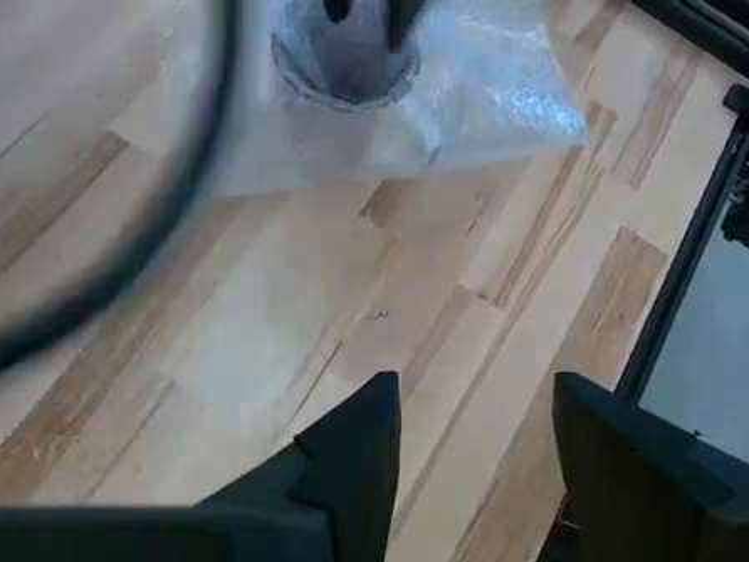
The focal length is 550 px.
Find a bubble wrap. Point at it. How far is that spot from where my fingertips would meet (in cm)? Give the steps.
Where the fingertips would meet: pixel (483, 401), depth ~ 11.0 cm
Bubble wrap: pixel (366, 140), depth ~ 41.2 cm
Ahead = object depth - fingertip depth = 41.2 - 11.0 = 30.2 cm
Right of the fingertips ~ -6.0 cm
Down from the fingertips ~ -14.5 cm
Distance = sqrt(ahead**2 + right**2 + down**2) = sqrt(30.2**2 + (-6.0)**2 + (-14.5)**2) = 34.0 cm
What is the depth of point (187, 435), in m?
0.334
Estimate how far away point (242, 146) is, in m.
0.392
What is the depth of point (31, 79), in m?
0.374
